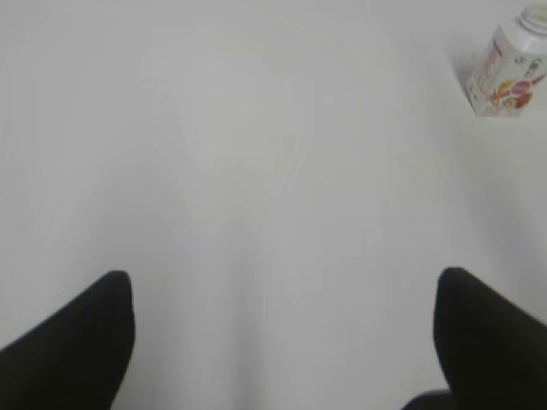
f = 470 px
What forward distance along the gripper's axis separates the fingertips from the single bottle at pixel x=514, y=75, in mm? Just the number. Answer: 311
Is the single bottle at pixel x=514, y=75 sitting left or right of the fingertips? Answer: right
